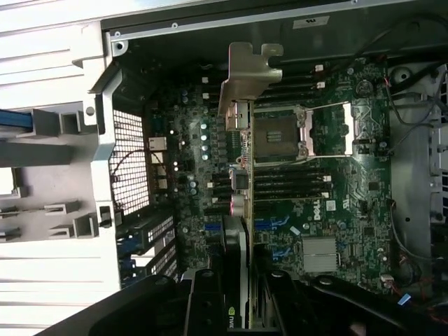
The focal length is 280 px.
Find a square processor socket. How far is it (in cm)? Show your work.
Location: (276, 133)
Edges: (274, 117), (277, 155)
Span in pixels = sqrt((277 - 274)**2 + (155 - 117)**2) = 38 px
True span ~ 4.9 cm
Depth = focal length * true span / span in pixels = 280 * 4.9 / 38 = 36.1 cm
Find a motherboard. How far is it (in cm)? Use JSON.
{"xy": [320, 182], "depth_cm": 35.2}
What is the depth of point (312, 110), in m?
0.344
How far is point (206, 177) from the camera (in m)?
0.379
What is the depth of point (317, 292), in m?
0.098
